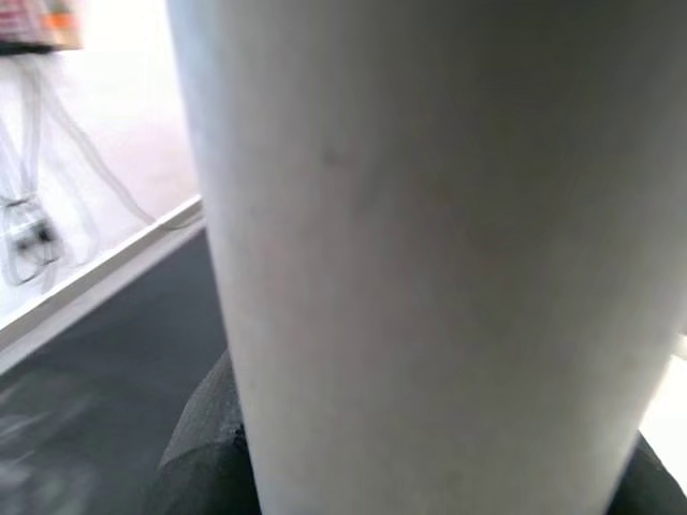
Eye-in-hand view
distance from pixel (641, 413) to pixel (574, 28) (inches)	2
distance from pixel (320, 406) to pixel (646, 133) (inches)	2
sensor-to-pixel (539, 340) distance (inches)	2
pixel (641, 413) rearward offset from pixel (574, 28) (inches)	1
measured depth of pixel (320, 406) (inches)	2
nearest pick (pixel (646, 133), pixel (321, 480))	pixel (646, 133)
